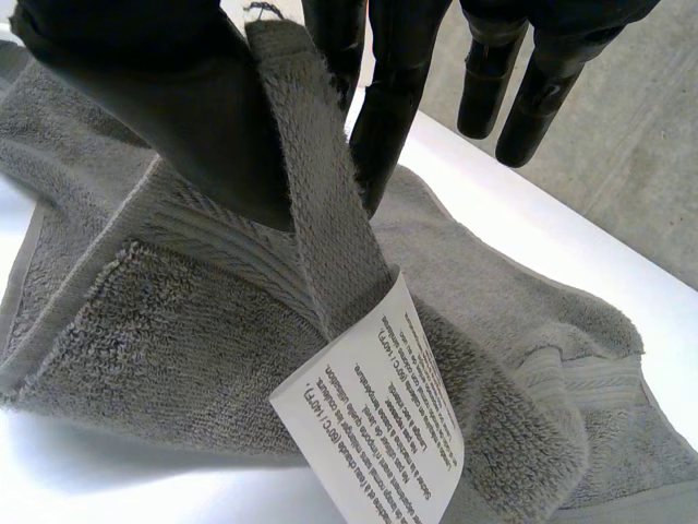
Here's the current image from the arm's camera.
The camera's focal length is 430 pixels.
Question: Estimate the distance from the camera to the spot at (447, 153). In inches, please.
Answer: 30.1 in

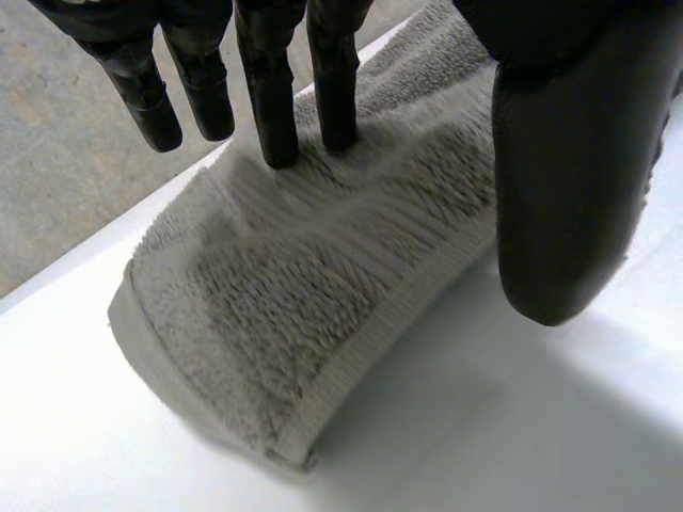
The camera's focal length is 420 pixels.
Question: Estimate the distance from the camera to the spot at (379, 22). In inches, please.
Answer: 23.9 in

